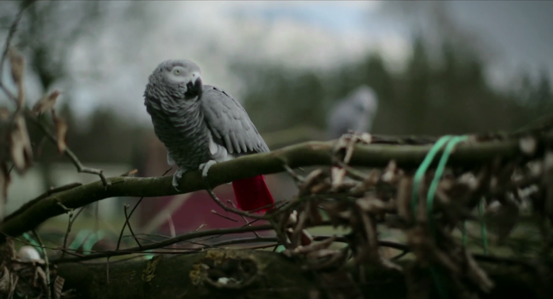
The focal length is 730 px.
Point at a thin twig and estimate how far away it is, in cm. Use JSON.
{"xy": [165, 242], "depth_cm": 123.2}
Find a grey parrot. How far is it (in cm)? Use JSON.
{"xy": [203, 128], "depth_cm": 145.5}
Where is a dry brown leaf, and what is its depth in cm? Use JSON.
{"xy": [20, 145], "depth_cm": 113.8}
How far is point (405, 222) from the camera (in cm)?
97.3
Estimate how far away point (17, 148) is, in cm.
113.5
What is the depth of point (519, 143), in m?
0.95
